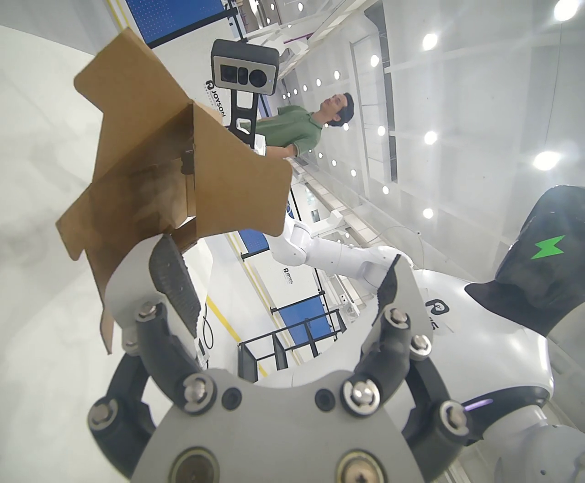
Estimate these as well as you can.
Can you tell how far the point at (419, 178) is from the camera? Roughly is fine. Reply in plain English.
Looking through the camera, the point at (419, 178) is about 4.0 m away.
how much deeper in the frame is the point at (401, 232) than the point at (449, 233)
Roughly is fine. Reply in plain English.
The front-to-back separation from the point at (449, 233) back to the point at (401, 232) is 1.0 m.
Which one is farther, camera-wise: the point at (478, 270) or the point at (516, 334)? Reply in plain English.
Seen from the camera, of the point at (478, 270) and the point at (516, 334) the further one is the point at (478, 270).
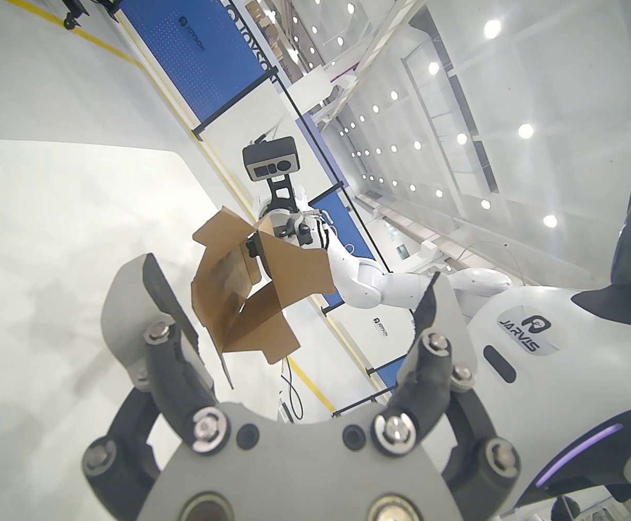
Can you tell how far the point at (379, 10) is from the camera? Roughly is fine. Reply in plain English.
Looking through the camera, the point at (379, 10) is about 3.6 m away.
how much deeper in the frame is the point at (550, 213) than the point at (123, 230)
Roughly is fine. Reply in plain English.
The front-to-back separation from the point at (123, 230) back to the point at (550, 213) is 3.3 m.
Which one is farther, camera-wise: the point at (479, 281) or the point at (364, 340)? Reply in plain English.
Seen from the camera, of the point at (479, 281) and the point at (364, 340) the further one is the point at (364, 340).
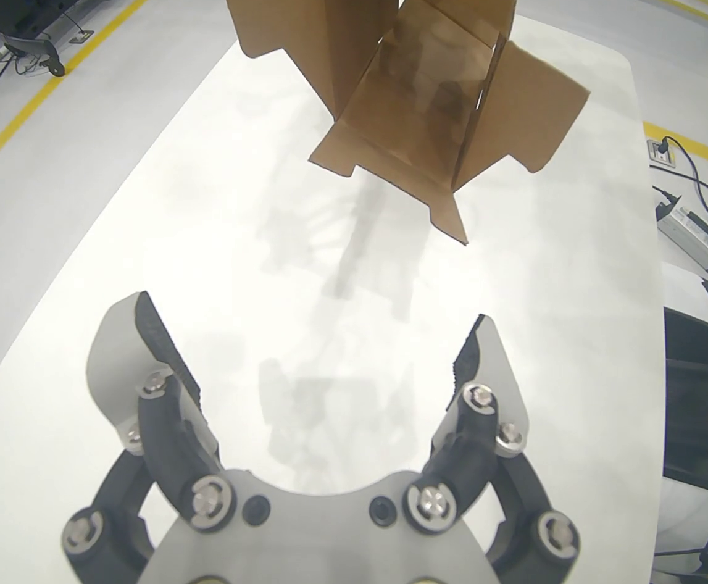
Can you tell how far the point at (445, 299) is from the camera? Roughly is fine. Reply in plain English.
Looking through the camera, the point at (445, 299) is about 0.3 m away.
how much deeper in the frame is the point at (50, 206) than the point at (634, 327)
Roughly is fine. Reply in plain English.
The front-to-back separation from the point at (634, 327) back to the point at (50, 206) is 0.7 m.
Which one is farther, camera-wise: the point at (563, 350) or the point at (133, 552)? Reply in plain English.
Seen from the camera, of the point at (563, 350) and the point at (133, 552) the further one is the point at (563, 350).
